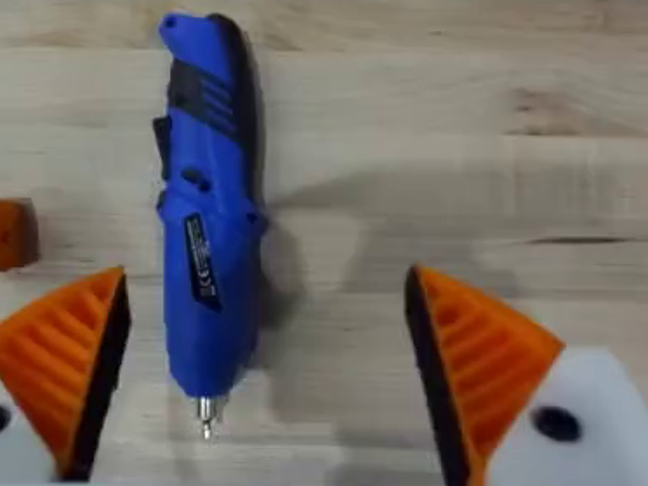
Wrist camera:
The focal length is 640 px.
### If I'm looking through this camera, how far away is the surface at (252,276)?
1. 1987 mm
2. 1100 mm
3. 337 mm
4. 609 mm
3

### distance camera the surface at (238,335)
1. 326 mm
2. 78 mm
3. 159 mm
1

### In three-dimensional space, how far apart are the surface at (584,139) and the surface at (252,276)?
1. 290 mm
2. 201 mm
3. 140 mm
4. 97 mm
2

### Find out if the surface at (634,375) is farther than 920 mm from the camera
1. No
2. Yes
1

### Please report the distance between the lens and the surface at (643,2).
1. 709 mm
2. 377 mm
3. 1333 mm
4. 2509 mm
2

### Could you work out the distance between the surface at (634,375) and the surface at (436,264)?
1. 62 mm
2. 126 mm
2

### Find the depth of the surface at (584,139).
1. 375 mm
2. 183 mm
1

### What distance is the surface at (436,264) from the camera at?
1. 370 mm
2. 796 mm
1

